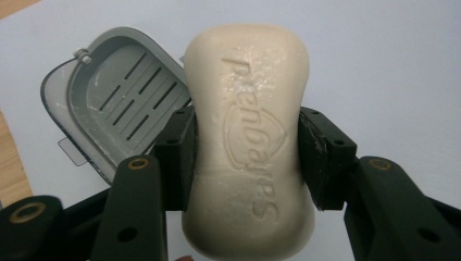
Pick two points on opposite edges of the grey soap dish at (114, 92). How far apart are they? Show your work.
True span: about 9.2 cm
Opposite edges: (68, 137), (167, 54)
Span in the image = sqrt((167 - 68)^2 + (137 - 54)^2) = 129 px
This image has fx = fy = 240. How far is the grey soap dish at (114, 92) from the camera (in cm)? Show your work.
Distance from the camera = focal length * true span / span in the image = 240 * 9.2 / 129 = 17.1 cm
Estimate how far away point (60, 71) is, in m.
0.166
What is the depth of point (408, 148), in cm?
19.8
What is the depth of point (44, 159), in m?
0.197
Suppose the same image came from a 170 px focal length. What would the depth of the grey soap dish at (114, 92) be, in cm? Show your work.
Distance from the camera = focal length * true span / span in the image = 170 * 9.2 / 129 = 12.1 cm
